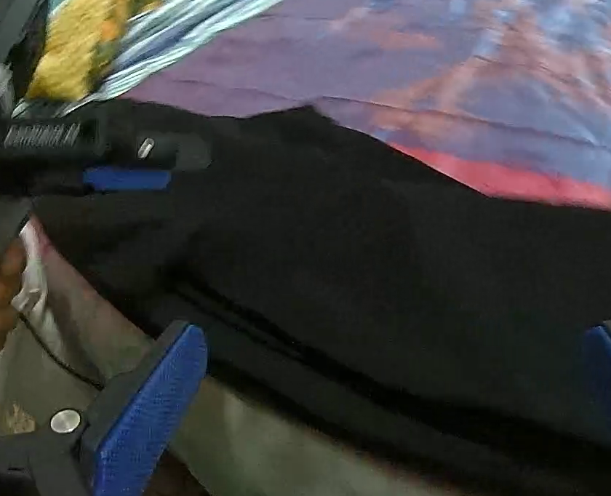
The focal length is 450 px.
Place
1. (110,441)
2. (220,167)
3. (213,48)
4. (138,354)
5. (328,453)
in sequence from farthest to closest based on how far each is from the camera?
1. (213,48)
2. (220,167)
3. (138,354)
4. (328,453)
5. (110,441)

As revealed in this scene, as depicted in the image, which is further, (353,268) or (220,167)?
(220,167)

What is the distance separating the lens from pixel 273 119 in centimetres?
39.9

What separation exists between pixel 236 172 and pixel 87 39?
52.6 cm

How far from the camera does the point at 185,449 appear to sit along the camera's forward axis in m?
0.250

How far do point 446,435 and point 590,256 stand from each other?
123 mm

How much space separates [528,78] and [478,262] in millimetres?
298

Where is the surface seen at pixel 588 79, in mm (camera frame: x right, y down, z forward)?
(297, -175, 381)

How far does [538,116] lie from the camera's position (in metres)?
0.354

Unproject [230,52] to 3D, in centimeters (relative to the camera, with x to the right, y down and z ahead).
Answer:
(-12.2, -28.6, 62.1)

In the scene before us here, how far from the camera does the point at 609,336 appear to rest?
8.7 cm

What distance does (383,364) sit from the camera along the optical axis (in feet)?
0.629

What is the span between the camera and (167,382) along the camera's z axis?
0.099 m

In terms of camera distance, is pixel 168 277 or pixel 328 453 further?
pixel 168 277

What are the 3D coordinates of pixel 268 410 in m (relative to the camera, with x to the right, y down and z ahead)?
(-0.020, 0.079, 0.210)

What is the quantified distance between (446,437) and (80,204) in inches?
13.40

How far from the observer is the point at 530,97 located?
1.239ft

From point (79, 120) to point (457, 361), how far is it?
191 millimetres

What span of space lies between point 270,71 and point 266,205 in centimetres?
31.6

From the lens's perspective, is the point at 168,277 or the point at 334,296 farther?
the point at 168,277

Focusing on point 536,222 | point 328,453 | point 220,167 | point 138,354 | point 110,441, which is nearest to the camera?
point 110,441

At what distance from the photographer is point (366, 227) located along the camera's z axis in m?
0.262

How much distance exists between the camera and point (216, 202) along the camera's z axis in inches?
12.22
